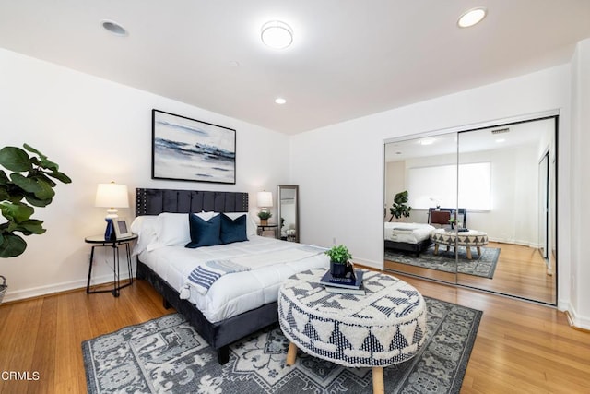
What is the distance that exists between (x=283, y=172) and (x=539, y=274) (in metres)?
4.38

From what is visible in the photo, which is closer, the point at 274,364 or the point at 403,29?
the point at 274,364

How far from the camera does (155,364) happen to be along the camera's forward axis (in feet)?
5.49

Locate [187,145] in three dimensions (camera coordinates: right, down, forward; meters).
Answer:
(-1.71, -0.82, 3.77)

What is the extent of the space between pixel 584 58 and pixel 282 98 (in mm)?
3172

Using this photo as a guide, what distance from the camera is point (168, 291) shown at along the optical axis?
2.35 metres

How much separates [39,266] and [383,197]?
464 cm

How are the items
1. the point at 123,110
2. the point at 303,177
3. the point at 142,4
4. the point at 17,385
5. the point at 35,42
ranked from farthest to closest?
the point at 303,177
the point at 123,110
the point at 35,42
the point at 142,4
the point at 17,385

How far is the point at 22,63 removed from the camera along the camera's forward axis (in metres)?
2.59

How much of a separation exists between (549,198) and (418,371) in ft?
8.74

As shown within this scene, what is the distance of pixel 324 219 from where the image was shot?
4.79 meters

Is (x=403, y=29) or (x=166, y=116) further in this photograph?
(x=166, y=116)

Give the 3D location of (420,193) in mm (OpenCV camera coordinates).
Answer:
(1985, -58, 3725)

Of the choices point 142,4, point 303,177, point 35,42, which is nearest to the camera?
point 142,4

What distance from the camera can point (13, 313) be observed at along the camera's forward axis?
233cm

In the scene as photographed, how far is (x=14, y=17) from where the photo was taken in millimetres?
1999

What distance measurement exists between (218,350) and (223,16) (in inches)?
101

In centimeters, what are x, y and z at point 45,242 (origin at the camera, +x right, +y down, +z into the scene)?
(-290, 52, 274)

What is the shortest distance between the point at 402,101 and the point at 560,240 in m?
2.50

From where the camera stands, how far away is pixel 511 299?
2.84 meters

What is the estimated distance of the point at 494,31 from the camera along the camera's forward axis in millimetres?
2068

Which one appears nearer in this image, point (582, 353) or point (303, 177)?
point (582, 353)

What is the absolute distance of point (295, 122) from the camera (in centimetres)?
456
